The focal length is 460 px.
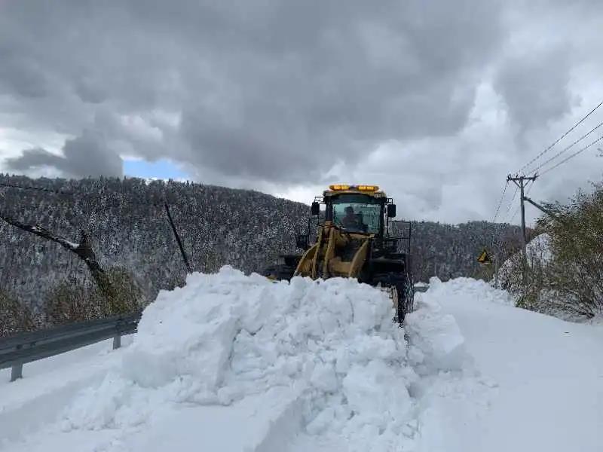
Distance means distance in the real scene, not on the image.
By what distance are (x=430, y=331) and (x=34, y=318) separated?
619 inches

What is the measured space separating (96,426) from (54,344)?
2.79 m

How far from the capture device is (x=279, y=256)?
12.3 m

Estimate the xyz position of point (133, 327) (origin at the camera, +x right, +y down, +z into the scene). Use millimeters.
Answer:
(-3316, 1996, 9062)

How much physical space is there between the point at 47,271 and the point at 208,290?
186 feet

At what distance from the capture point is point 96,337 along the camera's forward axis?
7875mm

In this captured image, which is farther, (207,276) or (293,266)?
(293,266)

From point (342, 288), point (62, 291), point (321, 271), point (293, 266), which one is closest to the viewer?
point (342, 288)

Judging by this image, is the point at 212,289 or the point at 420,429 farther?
the point at 212,289

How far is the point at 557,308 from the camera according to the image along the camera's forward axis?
55.0ft

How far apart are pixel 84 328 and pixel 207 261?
11666 mm

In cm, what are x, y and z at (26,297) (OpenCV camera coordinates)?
(-1317, 345, 2206)

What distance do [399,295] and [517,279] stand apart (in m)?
18.8

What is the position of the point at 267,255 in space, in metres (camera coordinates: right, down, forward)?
(-3.85, 3.42, 52.88)

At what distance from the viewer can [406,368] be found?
6.38m

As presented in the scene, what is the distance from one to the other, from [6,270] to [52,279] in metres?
42.0

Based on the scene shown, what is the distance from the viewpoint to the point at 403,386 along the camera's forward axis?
5793mm

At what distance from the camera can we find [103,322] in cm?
823

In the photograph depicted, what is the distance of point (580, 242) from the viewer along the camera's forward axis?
14.4 m

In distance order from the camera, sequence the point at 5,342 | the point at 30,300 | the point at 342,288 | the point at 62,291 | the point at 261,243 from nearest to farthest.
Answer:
the point at 5,342 < the point at 342,288 < the point at 62,291 < the point at 30,300 < the point at 261,243

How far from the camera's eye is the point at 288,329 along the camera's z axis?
245 inches

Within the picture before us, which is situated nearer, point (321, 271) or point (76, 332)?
point (76, 332)

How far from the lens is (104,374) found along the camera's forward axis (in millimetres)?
5973
